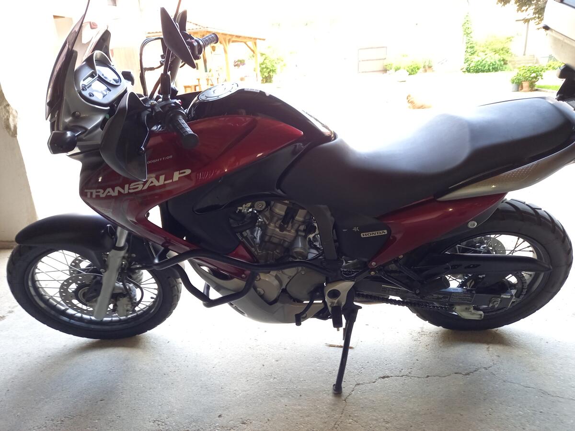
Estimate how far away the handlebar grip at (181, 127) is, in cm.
93.8
